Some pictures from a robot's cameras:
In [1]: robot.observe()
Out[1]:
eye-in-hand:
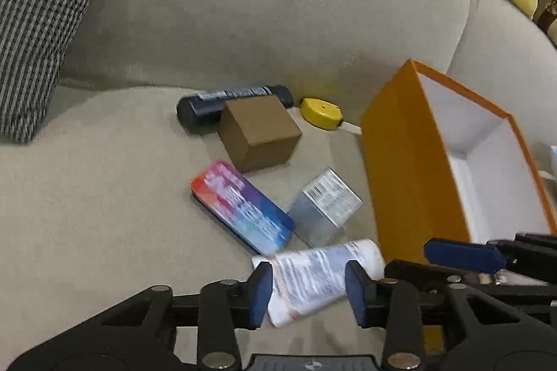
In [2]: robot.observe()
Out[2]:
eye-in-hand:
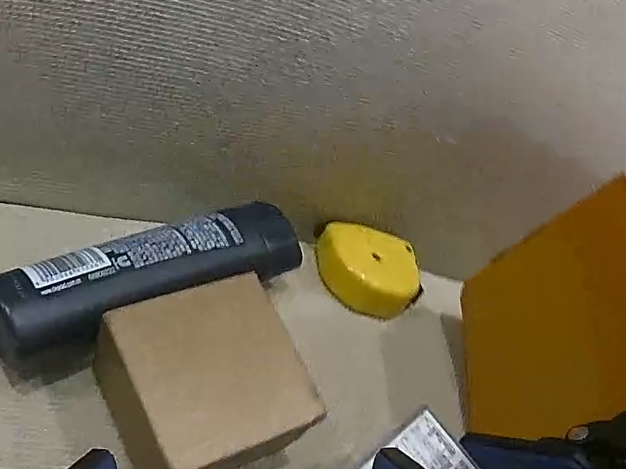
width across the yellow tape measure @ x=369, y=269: 55 mm
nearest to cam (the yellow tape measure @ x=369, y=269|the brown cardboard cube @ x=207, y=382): the brown cardboard cube
